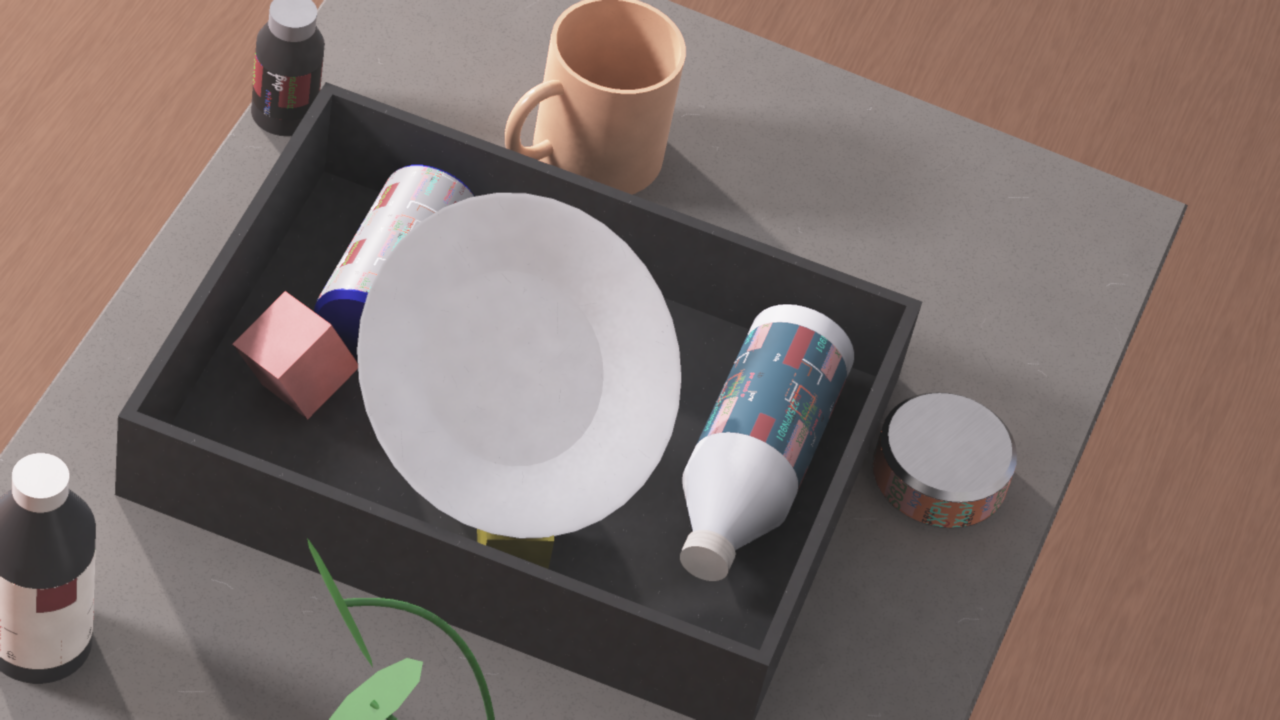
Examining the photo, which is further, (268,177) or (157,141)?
(157,141)

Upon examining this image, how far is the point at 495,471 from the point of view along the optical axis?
2.020 meters

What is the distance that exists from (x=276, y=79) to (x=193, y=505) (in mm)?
323

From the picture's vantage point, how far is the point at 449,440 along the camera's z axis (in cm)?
201.2

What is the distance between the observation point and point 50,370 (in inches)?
123.70

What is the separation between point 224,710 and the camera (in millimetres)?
1956

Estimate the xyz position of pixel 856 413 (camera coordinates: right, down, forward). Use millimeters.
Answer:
(135, 33, 2157)

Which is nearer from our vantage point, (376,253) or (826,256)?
(376,253)

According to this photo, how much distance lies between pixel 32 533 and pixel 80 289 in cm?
137.1

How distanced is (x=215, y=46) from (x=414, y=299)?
58.01 inches

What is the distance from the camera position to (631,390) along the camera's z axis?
2.060 metres

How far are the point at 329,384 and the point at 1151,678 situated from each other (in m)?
1.235

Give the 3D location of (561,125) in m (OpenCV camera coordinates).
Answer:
(-0.050, -0.150, 2.212)

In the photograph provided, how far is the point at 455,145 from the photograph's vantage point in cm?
216.3

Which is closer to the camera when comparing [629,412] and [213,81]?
[629,412]

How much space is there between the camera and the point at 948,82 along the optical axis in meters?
3.543

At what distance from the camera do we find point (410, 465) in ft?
6.518
